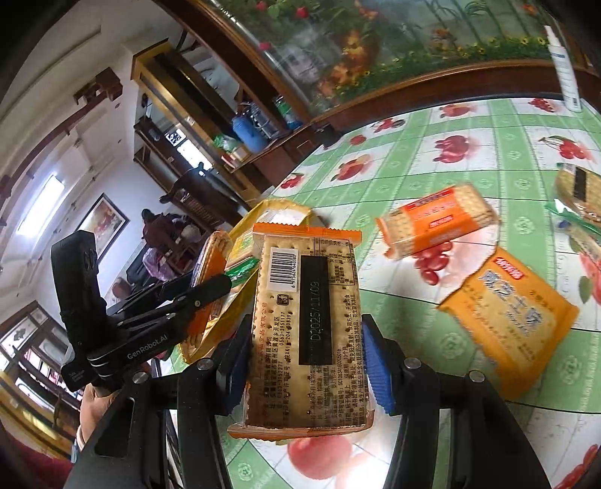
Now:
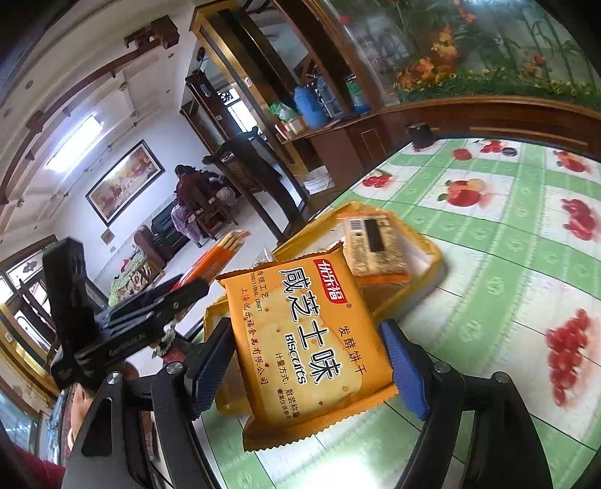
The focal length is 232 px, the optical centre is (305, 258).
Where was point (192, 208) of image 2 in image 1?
[162, 251]
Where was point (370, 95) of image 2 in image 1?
[299, 110]
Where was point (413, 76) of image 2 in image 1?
[332, 83]
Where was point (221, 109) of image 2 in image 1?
[171, 150]
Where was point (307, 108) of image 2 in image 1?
[246, 135]
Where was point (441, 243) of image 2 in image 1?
[327, 208]
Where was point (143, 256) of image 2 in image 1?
hidden
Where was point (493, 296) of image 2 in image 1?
[360, 227]
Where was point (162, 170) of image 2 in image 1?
[126, 220]
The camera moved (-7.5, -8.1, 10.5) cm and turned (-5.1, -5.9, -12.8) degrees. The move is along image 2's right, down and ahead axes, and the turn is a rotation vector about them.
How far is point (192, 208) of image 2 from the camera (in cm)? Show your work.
In image 1: (162, 251)
Lens distortion: too large to triangulate
Depth ≈ 292.9 cm
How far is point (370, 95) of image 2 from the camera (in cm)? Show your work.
In image 1: (299, 110)
Lens distortion: too large to triangulate
Depth ≈ 110.4 cm
